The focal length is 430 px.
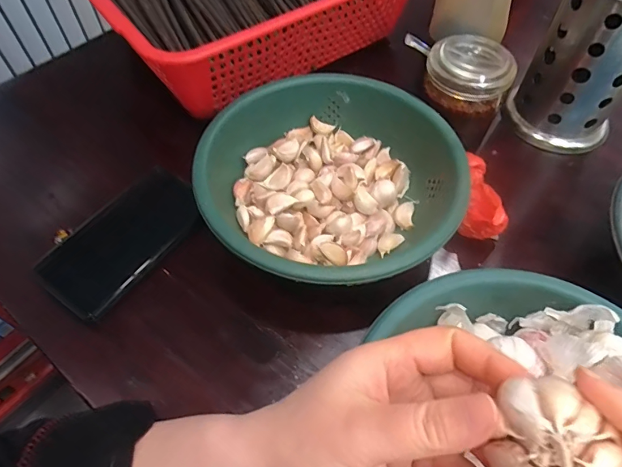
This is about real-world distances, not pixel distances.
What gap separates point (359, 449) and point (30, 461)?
21.4 cm

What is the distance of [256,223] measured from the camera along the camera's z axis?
38.6 centimetres

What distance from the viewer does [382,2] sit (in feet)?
1.635

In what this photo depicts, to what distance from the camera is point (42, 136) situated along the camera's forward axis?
2.708 ft

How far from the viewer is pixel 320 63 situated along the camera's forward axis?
533 mm

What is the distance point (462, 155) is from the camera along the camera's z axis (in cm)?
37.8

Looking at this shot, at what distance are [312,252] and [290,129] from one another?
14.5cm

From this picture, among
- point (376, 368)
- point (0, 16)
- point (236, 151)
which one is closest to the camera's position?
point (376, 368)

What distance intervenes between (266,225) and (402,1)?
1.149ft

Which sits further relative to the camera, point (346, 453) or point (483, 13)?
point (483, 13)

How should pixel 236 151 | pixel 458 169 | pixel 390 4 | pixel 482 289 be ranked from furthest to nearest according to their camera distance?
pixel 390 4, pixel 236 151, pixel 458 169, pixel 482 289

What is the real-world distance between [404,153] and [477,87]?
97 mm

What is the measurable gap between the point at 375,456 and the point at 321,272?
0.529 ft

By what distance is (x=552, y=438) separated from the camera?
0.150m

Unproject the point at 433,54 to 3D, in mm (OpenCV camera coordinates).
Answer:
(122, -178, 431)

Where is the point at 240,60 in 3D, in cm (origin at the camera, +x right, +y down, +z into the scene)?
(-7.0, -17.3, 43.3)

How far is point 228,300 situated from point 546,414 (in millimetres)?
287

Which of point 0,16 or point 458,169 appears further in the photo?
point 0,16

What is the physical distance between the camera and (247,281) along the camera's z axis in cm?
39.4

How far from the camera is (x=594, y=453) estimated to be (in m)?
0.147

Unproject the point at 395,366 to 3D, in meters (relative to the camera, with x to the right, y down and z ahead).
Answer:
(0.039, 0.061, 0.200)

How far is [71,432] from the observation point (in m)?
0.274

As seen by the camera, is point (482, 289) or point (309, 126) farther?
point (309, 126)
